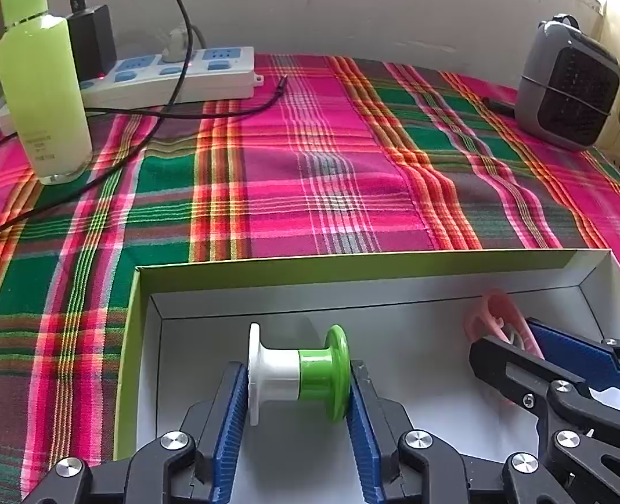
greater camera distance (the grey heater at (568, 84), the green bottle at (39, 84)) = grey heater
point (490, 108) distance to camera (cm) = 34.2
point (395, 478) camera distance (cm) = 6.7
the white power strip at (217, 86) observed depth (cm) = 26.5
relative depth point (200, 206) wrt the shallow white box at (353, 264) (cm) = 5.5
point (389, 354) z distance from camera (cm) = 14.2
